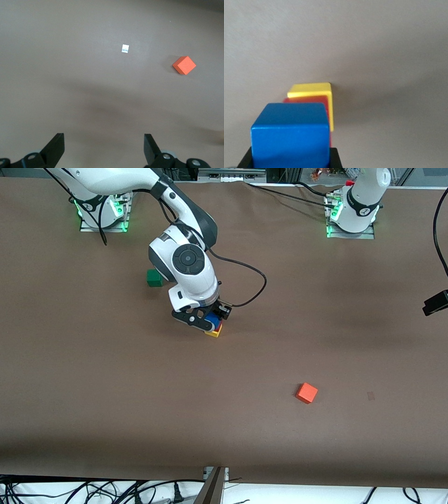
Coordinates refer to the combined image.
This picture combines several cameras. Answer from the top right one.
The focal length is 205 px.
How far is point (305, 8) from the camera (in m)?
0.258
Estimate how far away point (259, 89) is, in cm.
28.4
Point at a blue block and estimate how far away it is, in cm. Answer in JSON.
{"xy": [290, 147], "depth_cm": 13.1}
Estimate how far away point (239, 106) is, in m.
0.292
